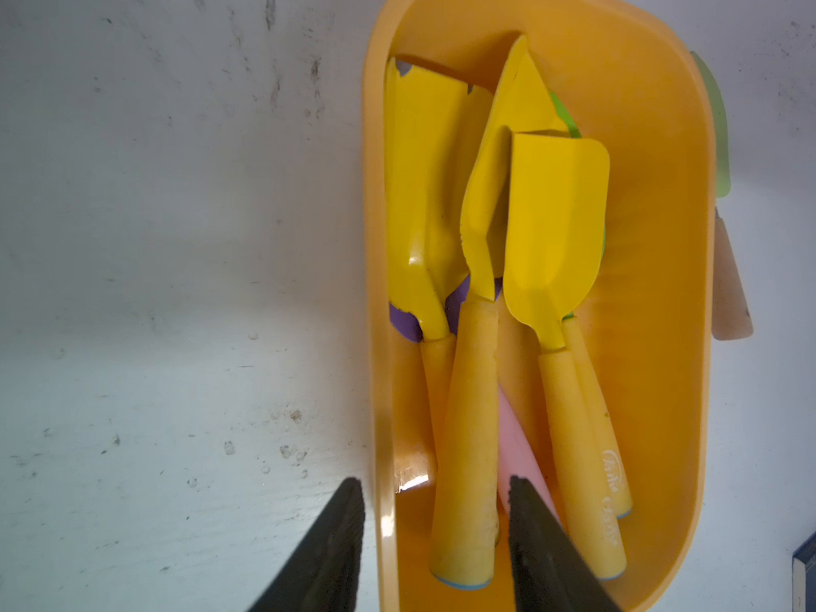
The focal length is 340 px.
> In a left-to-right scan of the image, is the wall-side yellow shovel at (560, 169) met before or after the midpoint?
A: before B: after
B: after
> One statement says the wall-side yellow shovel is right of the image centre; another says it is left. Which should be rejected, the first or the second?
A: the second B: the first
A: the second
